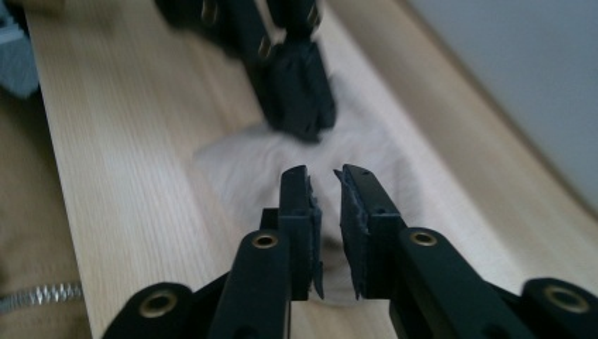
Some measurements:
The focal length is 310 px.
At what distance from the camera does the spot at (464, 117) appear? 16.5 centimeters.
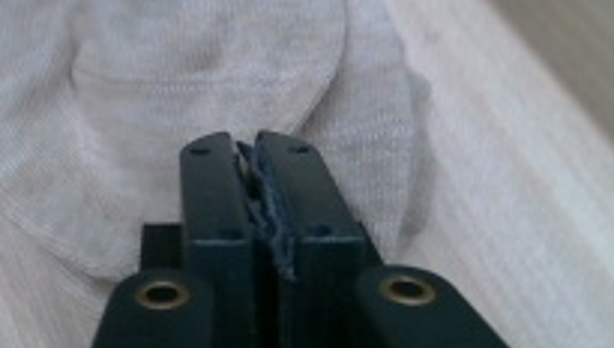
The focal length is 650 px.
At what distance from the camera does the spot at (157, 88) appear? 10.2 centimeters.
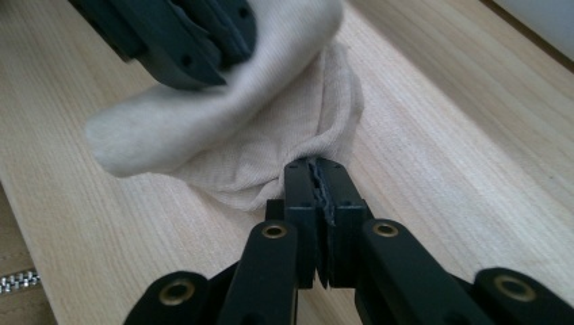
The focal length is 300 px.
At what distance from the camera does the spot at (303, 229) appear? 6.4 centimeters.
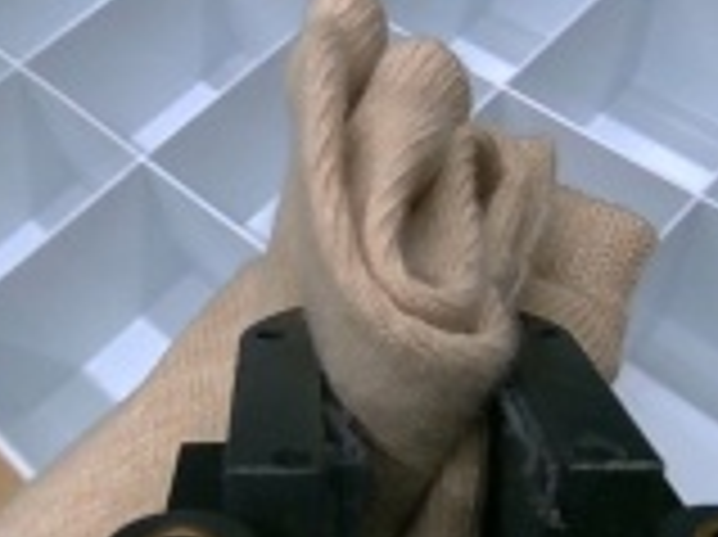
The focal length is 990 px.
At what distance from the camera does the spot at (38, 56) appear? 30.6 centimeters.
